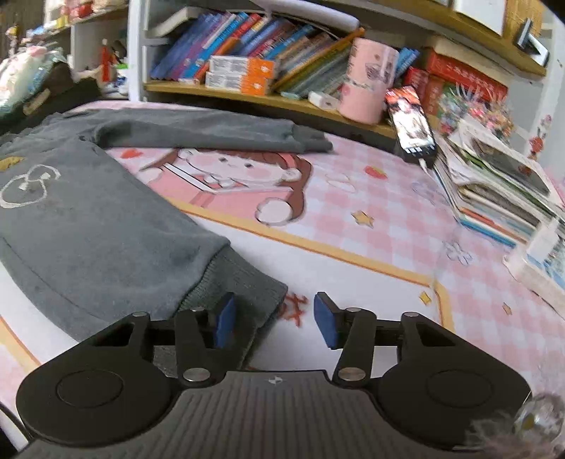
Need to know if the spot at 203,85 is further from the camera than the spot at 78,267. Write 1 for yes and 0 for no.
1
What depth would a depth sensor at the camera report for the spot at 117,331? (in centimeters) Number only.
7.4
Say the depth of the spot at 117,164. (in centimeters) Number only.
27.8
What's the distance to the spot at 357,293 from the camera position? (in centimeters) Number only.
19.4
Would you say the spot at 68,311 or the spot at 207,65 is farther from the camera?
spot at 207,65
